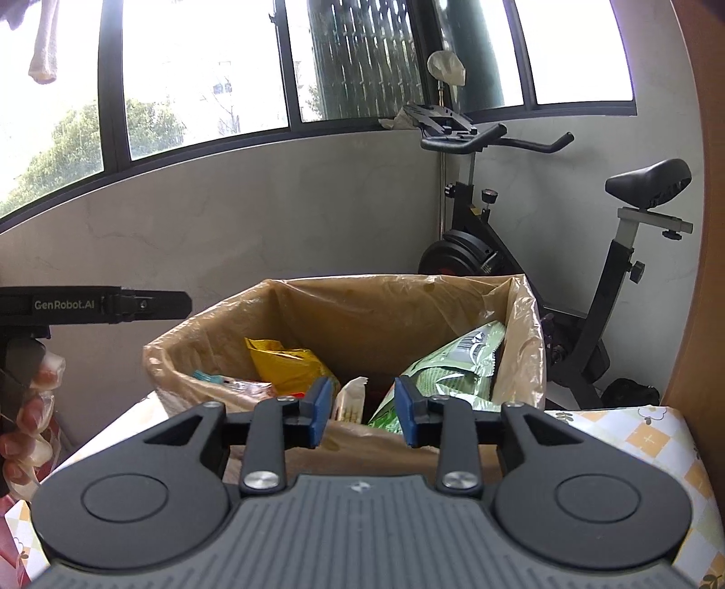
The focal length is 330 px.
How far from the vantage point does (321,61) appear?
1301 mm

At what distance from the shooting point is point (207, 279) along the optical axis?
1123 millimetres

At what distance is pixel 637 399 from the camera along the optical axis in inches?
32.21

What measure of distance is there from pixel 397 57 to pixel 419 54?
0.399 ft

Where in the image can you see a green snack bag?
(449, 367)

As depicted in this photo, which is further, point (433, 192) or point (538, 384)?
point (433, 192)

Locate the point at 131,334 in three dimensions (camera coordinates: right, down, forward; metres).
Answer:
(-0.843, 0.126, 1.031)

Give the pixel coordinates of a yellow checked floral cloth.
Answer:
[635, 435]

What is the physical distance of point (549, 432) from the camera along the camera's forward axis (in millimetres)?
71

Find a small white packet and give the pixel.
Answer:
(351, 399)

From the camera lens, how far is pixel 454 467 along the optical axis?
61mm

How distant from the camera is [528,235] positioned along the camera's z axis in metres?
1.185

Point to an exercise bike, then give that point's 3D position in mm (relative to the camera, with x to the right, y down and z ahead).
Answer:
(606, 293), at (617, -16, 693)

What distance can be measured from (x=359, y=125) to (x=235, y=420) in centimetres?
148.4

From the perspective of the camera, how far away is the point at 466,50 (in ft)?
4.135

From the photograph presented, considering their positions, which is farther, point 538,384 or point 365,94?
point 365,94

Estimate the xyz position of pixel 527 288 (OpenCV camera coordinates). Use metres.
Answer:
(0.139, -0.010, 0.262)

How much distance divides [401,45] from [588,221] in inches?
52.29

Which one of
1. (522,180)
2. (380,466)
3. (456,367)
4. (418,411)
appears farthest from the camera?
(522,180)

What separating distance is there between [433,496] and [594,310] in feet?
3.011

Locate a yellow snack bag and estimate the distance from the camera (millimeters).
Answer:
[286,367], 327 millimeters

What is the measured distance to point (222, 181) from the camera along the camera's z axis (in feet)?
3.483
